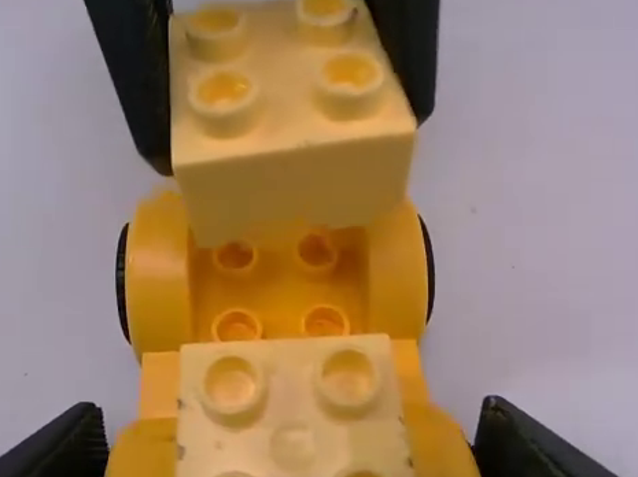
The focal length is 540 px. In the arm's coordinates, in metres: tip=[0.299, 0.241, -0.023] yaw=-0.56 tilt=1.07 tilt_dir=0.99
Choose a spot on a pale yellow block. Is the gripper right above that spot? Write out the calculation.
Pale yellow block: at (291, 103)
Where the gripper would land: (289, 429)
Gap right in the image: about -0.002 m
Gap up in the image: about 0.031 m
Image right, in the arm's axes = (cos(yaw), sin(yaw)) = (cos(-0.56), sin(-0.56)) = (0.847, -0.531)
Image up, in the arm's axes = (-sin(yaw), cos(yaw)) = (0.531, 0.847)
Move = gap right * image right + gap up * image up = -0.002 * (0.847, -0.531) + 0.031 * (0.531, 0.847) = (0.015, 0.027) m
New position = tip + move = (0.299, 0.241) + (0.015, 0.027) = (0.314, 0.268) m
Length of the move = sqrt(0.015^2 + 0.027^2) = 0.031 m
Lined up (within 0.02 m)? 0.031 >= 0.02, so no
